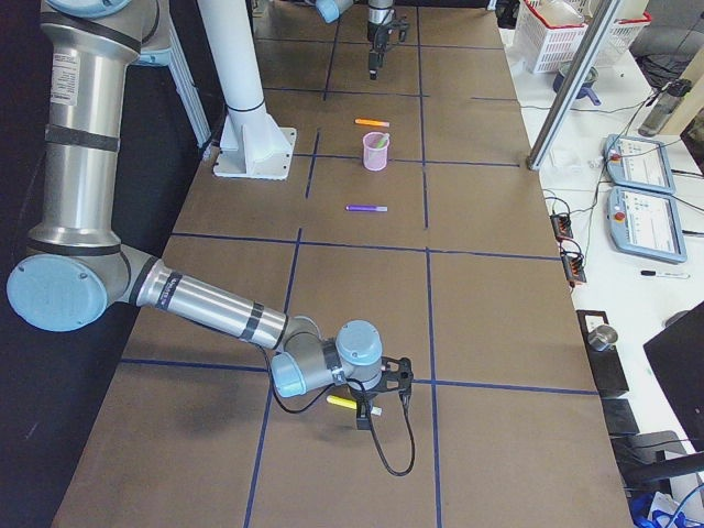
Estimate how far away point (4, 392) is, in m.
0.79
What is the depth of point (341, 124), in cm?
158.1
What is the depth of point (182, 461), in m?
0.91
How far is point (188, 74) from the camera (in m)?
1.24
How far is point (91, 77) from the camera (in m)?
0.54
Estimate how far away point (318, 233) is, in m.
1.27
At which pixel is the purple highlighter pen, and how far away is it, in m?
(370, 208), 1.327 m
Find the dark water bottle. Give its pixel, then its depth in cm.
(673, 90), 158.2 cm
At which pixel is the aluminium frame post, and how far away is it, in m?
(560, 117), 1.247 m
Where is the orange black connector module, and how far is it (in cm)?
(561, 223), 138.5 cm
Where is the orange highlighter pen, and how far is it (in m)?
(363, 121), 1.582 m
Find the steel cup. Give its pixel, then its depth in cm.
(602, 337), 108.2 cm
